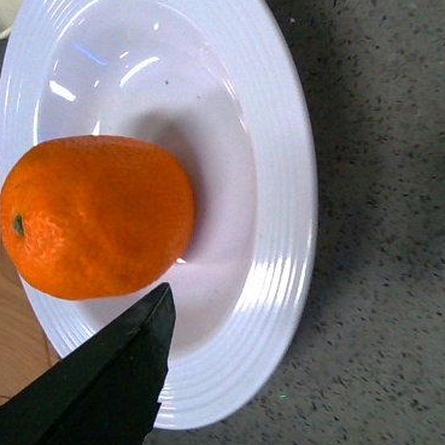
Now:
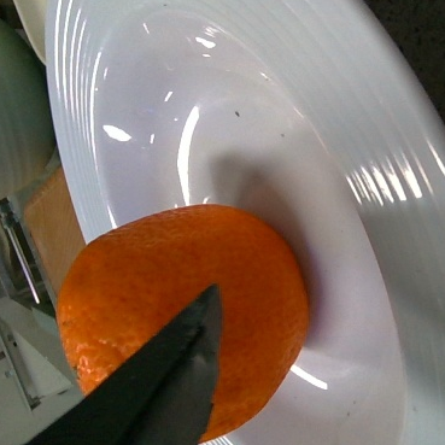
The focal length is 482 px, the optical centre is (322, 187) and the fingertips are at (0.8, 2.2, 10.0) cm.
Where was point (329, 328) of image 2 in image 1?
[208, 236]
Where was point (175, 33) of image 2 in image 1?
[143, 14]
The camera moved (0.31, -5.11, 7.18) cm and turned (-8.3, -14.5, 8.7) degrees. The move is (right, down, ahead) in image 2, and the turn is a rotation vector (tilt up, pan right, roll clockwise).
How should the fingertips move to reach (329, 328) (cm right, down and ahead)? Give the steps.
Same point in image 1: (208, 236)
Lens distortion: small
Corrected for the turn = (208, 236) rotated by (8.3, 14.5, -8.7) degrees = (335, 173)
Parallax in y = 173 - 328 = -155 px
Pixels from centre = 173 - 187 = -14 px
Depth = (focal length × move down - pixels from centre × move ahead) / parallax = (482 × (-5.11) - (-14) × 7.18) / (-155) = (-2463.02 - (-100.52)) / (-155) = -2362.5 / (-155) = 15.2 cm
Right of the camera = (x - centre x) × depth / focal length = (329 - 322) × 15.2 / 482 = 0.2 cm
Down from the camera = (y - centre y) × depth / focal length = (328 - 187) × 15.2 / 482 = 4.4 cm
Offset = (right, down, depth) - fingertips = (0.2, 4.4, 15.2) - (0.8, 2.2, 10.0) = (-0.6, 2.2, 5.2) cm
Between the fingers? no
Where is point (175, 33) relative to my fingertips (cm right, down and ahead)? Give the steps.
Same point in image 1: (143, 14)
Lens distortion: small
Corrected for the turn = (143, 14) rotated by (8.3, 14.5, -8.7) degrees = (237, -34)
Parallax in y = -34 - 33 = -67 px
Pixels from centre = -34 - 187 = -221 px
Depth = (focal length × move down - pixels from centre × move ahead) / parallax = (482 × (-5.11) - (-221) × 7.18) / (-67) = (-2463.02 - (-1586.78)) / (-67) = -876.24 / (-67) = 13.1 cm
Right of the camera = (x - centre x) × depth / focal length = (175 - 322) × 13.1 / 482 = -4.0 cm
Down from the camera = (y - centre y) × depth / focal length = (33 - 187) × 13.1 / 482 = -4.2 cm
Offset = (right, down, depth) - fingertips = (-4.0, -4.2, 13.1) - (0.8, 2.2, 10.0) = (-4.8, -6.4, 3.1) cm
Between the fingers? no
